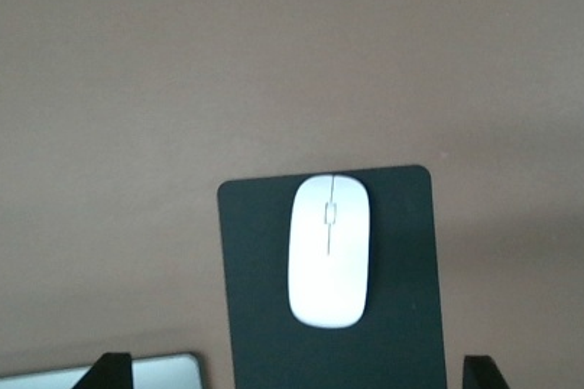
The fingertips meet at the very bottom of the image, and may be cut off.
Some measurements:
how far do the fingers have to go forward to get to the white mouse
Answer:
0.233 metres
The gripper needs to line up with the white mouse; what side-to-side move does that take?
Answer:
right: 0.008 metres
